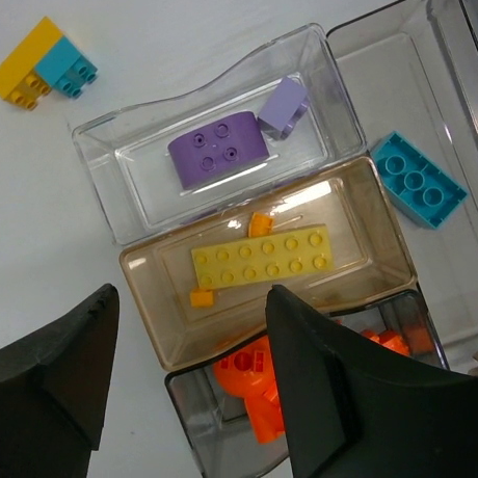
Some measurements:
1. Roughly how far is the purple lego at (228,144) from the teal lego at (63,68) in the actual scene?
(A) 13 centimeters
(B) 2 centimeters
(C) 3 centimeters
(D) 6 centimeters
A
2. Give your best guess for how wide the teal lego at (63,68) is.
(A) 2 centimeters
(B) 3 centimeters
B
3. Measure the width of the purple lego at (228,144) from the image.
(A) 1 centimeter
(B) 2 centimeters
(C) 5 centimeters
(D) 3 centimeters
D
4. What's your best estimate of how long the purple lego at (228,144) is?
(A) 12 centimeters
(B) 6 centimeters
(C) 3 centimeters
B
